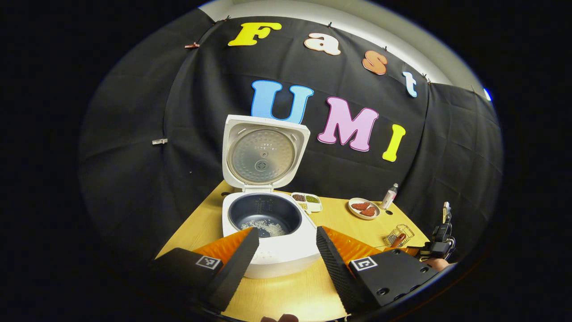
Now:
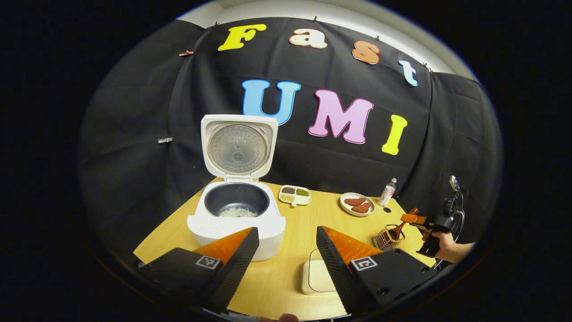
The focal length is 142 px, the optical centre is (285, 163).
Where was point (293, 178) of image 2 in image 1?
[299, 184]
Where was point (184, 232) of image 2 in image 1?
hidden
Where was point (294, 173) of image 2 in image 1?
[300, 180]
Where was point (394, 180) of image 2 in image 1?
[395, 185]
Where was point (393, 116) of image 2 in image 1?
[394, 125]
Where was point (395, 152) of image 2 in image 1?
[393, 159]
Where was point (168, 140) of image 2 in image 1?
[163, 142]
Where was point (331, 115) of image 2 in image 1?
[340, 123]
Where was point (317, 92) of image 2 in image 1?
[329, 99]
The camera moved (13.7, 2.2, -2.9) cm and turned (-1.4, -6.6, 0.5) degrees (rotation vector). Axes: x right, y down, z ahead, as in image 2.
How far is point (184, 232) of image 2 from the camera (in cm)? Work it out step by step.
Same point in image 1: hidden, so can't triangulate
Estimated depth ≈ 35.2 cm
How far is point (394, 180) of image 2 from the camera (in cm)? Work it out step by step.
Same point in image 1: (395, 185)
Lens distortion: too large to triangulate
Estimated depth ≈ 61.7 cm
